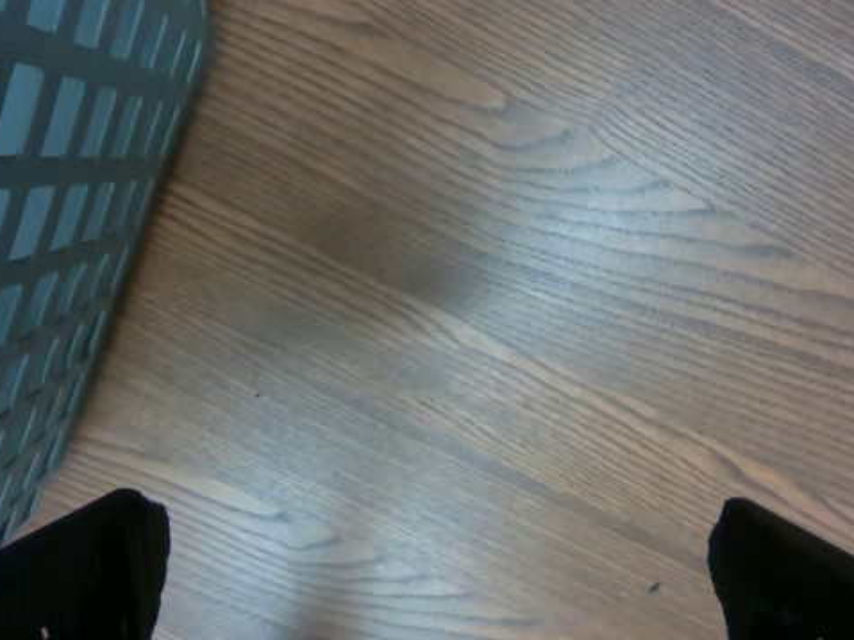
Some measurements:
fingertip offset to the grey plastic basket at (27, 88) - 113 millimetres to the left, then 60 millimetres up, then 101 millimetres forward.
